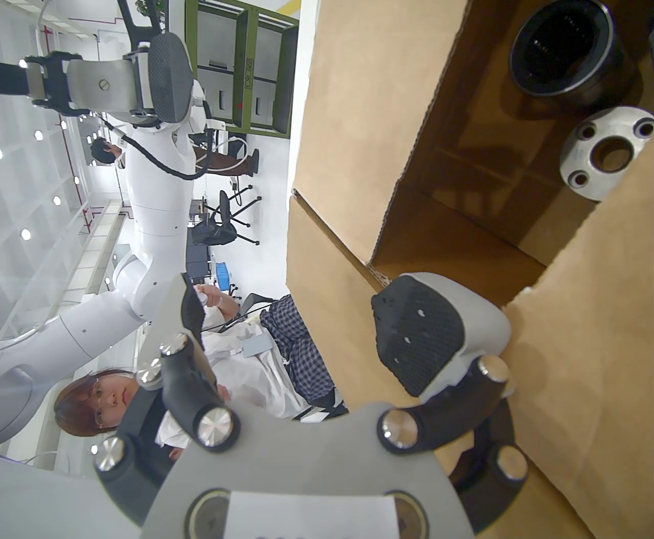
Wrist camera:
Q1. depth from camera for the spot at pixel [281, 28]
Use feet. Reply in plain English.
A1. Looking through the camera, the spot at pixel [281, 28] is about 4.6 ft away.

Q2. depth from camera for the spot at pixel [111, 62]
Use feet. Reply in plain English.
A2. Looking through the camera, the spot at pixel [111, 62] is about 0.6 ft away.

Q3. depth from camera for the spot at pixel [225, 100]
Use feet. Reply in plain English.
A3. Looking through the camera, the spot at pixel [225, 100] is about 5.3 ft away.

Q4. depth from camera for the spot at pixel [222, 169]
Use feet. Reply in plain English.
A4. Looking through the camera, the spot at pixel [222, 169] is about 8.6 ft away.

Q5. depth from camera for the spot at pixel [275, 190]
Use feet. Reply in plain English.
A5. Looking through the camera, the spot at pixel [275, 190] is about 8.4 ft away.

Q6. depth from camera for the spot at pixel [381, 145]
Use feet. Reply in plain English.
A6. Looking through the camera, the spot at pixel [381, 145] is about 0.4 ft away.

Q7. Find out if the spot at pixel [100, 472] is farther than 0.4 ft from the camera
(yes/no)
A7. No.

